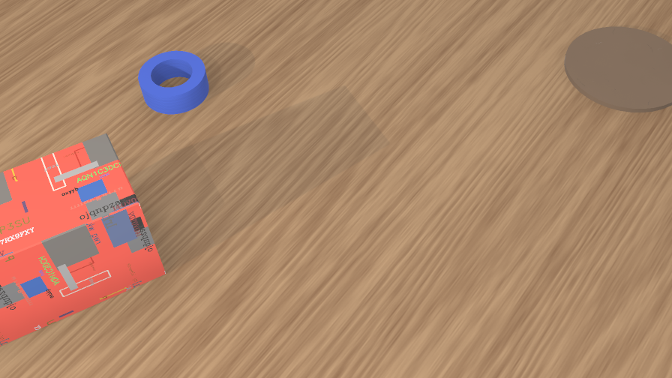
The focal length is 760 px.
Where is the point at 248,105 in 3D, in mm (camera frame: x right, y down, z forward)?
(-68, -65, 589)

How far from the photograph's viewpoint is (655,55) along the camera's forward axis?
1.984 feet

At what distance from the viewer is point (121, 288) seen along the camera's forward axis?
1.582 ft

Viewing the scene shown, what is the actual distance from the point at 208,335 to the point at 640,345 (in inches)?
10.19

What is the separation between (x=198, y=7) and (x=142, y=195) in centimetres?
20.9

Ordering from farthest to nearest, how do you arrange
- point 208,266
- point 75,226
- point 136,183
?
point 136,183, point 208,266, point 75,226

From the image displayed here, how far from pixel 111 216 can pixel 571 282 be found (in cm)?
28.4

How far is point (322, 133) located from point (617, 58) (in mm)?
244

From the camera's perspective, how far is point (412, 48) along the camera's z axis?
62.5cm

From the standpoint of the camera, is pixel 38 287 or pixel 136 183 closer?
pixel 38 287

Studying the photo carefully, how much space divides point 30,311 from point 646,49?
0.49m

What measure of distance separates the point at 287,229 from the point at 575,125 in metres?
0.23

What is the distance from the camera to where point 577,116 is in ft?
1.88

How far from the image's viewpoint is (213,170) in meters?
0.55

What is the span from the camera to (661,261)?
1.606ft

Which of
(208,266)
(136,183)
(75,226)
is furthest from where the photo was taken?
(136,183)

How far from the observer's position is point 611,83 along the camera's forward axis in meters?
0.59

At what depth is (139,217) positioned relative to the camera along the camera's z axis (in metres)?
0.44

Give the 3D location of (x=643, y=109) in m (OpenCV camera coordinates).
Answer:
(0.229, -0.059, 0.570)

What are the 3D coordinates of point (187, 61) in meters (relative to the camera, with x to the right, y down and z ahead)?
(-0.116, -0.099, 0.594)

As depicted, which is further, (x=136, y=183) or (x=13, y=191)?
(x=136, y=183)

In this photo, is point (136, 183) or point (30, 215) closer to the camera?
point (30, 215)

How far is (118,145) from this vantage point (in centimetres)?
56.7
